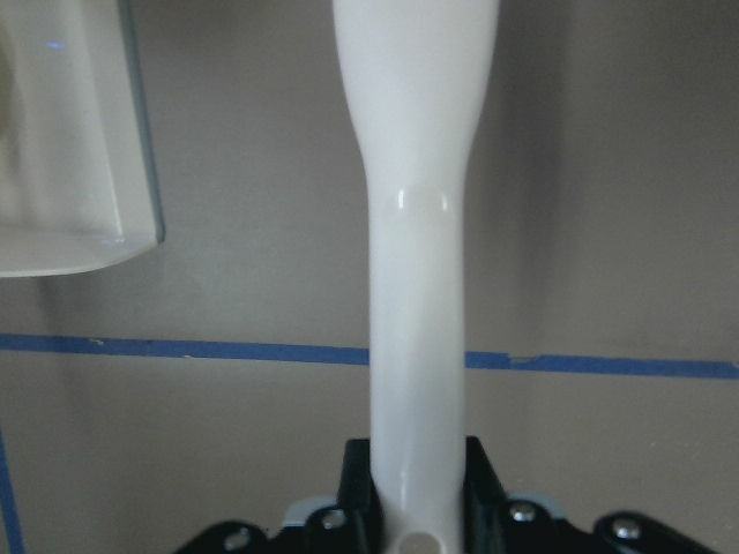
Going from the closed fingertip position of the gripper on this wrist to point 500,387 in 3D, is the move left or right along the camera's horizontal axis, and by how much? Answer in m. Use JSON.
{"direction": "right", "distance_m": 0.059}

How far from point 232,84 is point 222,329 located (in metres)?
0.12

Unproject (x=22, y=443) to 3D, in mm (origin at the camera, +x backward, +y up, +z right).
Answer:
(-317, -98, -207)

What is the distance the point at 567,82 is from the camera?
246 mm

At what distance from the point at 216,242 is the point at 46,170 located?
0.290ft

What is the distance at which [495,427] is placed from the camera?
302mm

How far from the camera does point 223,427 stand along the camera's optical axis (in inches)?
12.12

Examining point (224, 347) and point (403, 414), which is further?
point (224, 347)

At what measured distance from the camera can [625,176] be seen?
0.845 feet

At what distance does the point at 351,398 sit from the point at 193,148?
0.16m

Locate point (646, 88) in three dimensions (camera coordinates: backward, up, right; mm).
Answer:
(-245, 88, 126)

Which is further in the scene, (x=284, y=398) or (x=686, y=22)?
(x=284, y=398)

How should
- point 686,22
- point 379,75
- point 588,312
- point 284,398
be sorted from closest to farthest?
point 379,75
point 686,22
point 588,312
point 284,398

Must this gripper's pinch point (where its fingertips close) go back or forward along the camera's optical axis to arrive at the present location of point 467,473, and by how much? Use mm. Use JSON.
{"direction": "back", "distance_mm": 24}

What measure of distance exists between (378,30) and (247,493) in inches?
11.08

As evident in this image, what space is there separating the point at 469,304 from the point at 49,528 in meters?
0.30

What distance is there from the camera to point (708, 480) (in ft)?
1.01

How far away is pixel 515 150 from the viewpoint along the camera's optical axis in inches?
10.07

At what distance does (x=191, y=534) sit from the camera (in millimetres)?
332

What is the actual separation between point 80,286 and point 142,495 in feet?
0.44

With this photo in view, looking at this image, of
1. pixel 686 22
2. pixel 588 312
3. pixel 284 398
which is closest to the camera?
pixel 686 22

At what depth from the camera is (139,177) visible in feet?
0.86

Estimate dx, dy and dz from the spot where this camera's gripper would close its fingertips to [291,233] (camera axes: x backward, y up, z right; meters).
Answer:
(-0.112, 0.081, -0.053)

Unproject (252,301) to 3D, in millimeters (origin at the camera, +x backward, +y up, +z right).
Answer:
(-284, -12, -63)

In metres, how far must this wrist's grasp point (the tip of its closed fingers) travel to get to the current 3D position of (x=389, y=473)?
0.03

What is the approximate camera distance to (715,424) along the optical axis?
0.30m

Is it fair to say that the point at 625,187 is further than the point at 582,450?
No
